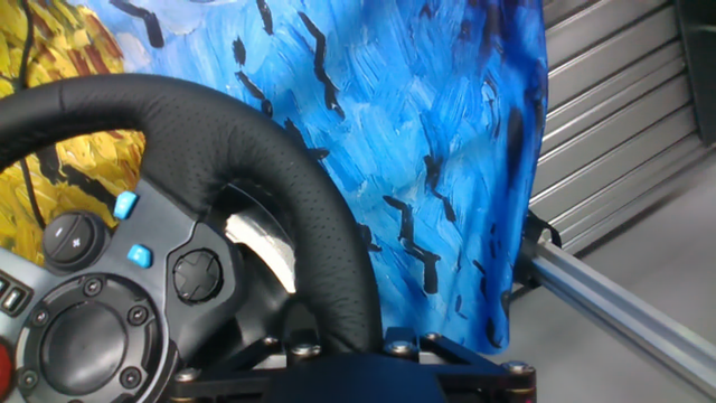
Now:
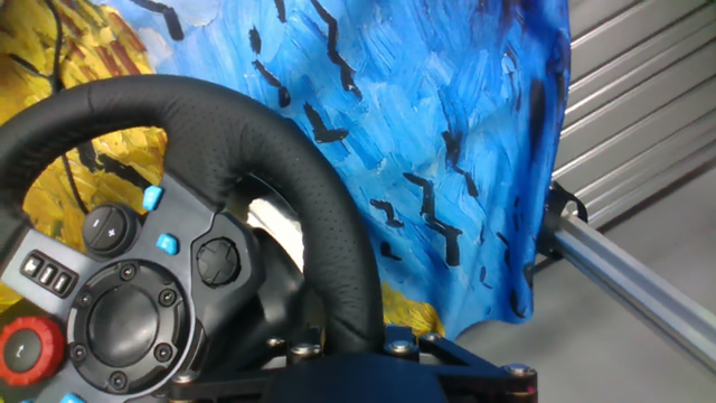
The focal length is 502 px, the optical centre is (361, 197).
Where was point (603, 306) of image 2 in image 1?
[573, 337]
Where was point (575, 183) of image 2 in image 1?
[548, 212]
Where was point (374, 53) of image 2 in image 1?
[358, 73]
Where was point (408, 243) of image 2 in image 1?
[386, 269]
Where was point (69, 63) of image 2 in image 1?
[37, 66]
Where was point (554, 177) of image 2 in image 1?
[530, 204]
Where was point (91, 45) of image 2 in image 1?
[63, 48]
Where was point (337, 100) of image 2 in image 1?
[319, 118]
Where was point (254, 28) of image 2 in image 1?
[238, 39]
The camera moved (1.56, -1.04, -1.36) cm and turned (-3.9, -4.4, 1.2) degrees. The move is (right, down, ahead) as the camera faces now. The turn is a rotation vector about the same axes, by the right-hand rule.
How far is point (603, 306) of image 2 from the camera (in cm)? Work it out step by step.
Same point in image 1: (573, 337)
Lens distortion: small
Corrected for the turn = (573, 337) rotated by (3.9, 4.4, -1.2) degrees = (619, 300)
Disparity in x = 619 − 603 = 16 px
Pixels from centre = 619 − 361 = 258 px
Depth = (focal length × move right − pixels from centre × move ahead) / disparity = (502 × 1.56 − 258 × (-1.36)) / 16 = (783.12 − (-350.88)) / 16 = 1134 / 16 = 70.9 cm
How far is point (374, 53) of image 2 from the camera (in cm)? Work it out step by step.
Same point in image 1: (358, 73)
Lens distortion: small
Corrected for the turn = (358, 73) rotated by (3.9, 4.4, -1.2) degrees = (394, 35)
Disparity in x = 394 − 374 = 20 px
Pixels from centre = 394 − 361 = 33 px
Depth = (focal length × move right − pixels from centre × move ahead) / disparity = (502 × 1.56 − 33 × (-1.36)) / 20 = (783.12 − (-44.88)) / 20 = 828 / 20 = 41.4 cm
